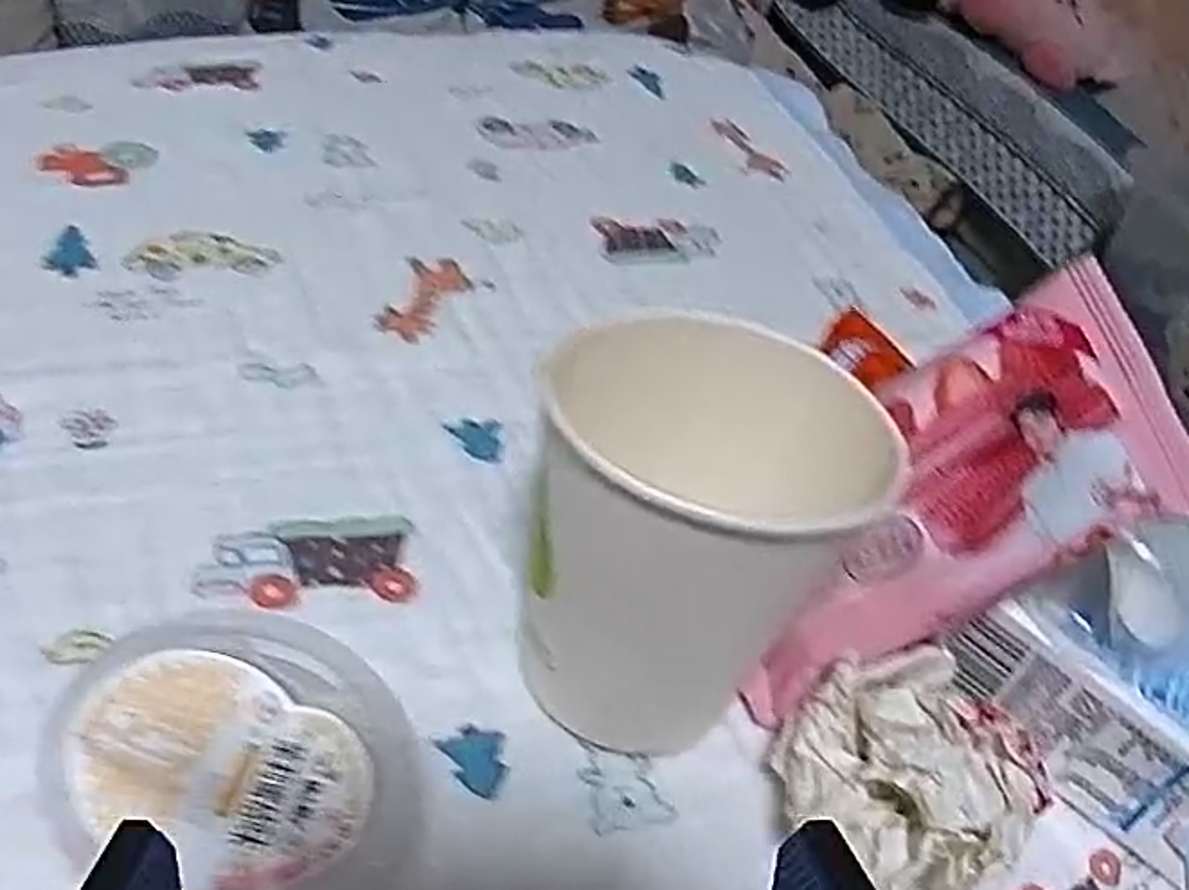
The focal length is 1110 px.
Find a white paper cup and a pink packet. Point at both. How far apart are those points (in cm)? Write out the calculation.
White paper cup: at (716, 466), depth ≈ 24.3 cm
Pink packet: at (1045, 434), depth ≈ 22.9 cm
Difference across the image ≈ 7.7 cm
Depth difference = 24.3 − 22.9 = 1.4 cm
Distance = √(difference across the image² + depth difference²) = √(7.7² + 1.4²) = 7.8 cm
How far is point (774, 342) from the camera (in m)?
0.233
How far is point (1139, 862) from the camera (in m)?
0.254
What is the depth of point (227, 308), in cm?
33.8
